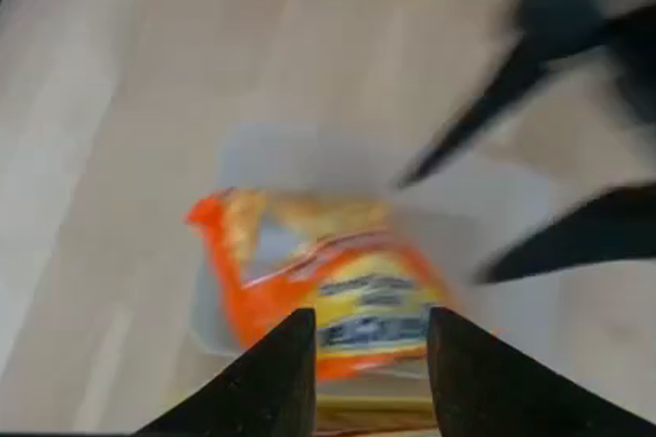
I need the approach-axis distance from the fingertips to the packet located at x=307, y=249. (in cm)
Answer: 16.0 cm
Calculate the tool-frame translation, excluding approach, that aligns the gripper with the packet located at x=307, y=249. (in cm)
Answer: left by 1.8 cm and down by 4.5 cm
